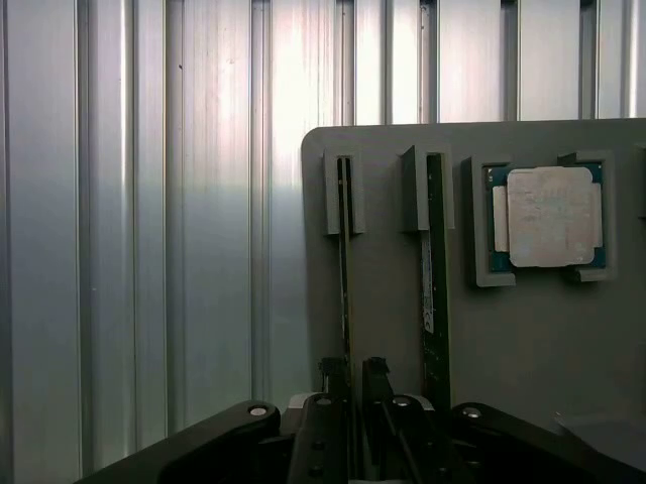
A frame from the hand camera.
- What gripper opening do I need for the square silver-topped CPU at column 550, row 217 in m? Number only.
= 0.040
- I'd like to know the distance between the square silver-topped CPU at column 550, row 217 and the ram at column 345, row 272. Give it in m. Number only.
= 0.092
